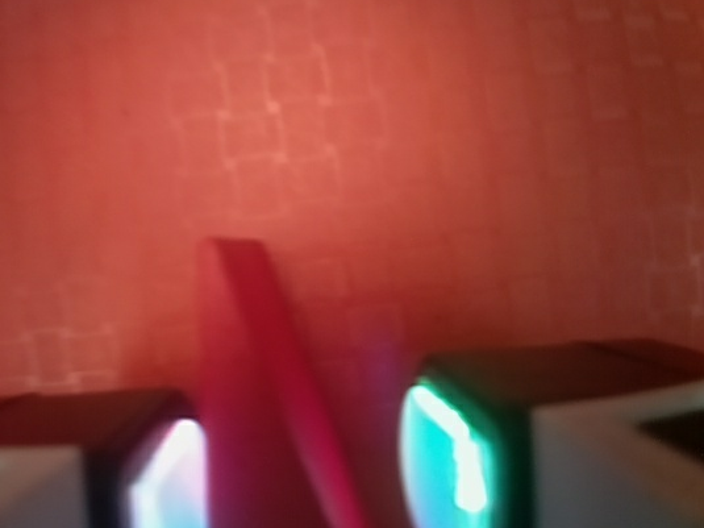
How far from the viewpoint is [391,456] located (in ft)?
0.266

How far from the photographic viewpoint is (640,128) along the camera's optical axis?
0.083 m

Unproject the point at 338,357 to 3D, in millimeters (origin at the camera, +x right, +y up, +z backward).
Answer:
(-2, -17, -81)

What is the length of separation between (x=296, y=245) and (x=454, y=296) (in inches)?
1.20

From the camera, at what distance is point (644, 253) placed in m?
0.083

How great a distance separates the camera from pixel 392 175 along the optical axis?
0.267 feet

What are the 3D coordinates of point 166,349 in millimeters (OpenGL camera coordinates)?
(-35, -16, -79)

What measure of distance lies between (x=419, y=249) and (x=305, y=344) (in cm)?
2.7

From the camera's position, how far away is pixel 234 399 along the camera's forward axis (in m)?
0.077

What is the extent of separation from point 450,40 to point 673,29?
0.147ft

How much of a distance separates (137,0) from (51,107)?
2.8 cm

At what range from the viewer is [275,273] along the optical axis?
0.263ft

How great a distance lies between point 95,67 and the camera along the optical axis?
0.261 feet

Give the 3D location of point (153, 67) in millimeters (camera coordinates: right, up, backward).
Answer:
(-38, 38, -80)

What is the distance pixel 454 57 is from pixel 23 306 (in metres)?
0.098

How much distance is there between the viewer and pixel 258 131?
0.080 m

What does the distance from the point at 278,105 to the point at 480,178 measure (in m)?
0.040

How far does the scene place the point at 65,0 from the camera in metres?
0.079
